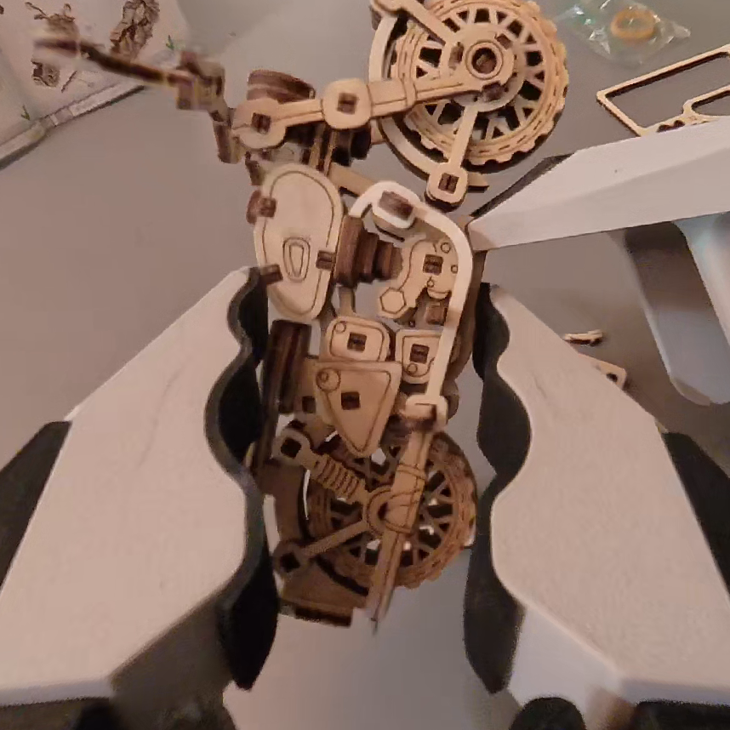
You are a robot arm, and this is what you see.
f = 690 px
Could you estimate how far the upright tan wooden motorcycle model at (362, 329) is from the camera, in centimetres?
around 12.6 centimetres
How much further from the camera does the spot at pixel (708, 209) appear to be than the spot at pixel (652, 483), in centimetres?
around 3.0 centimetres
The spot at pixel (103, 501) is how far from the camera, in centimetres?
around 8.3 centimetres
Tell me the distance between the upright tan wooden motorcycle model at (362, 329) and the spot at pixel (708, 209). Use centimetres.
around 6.3 centimetres
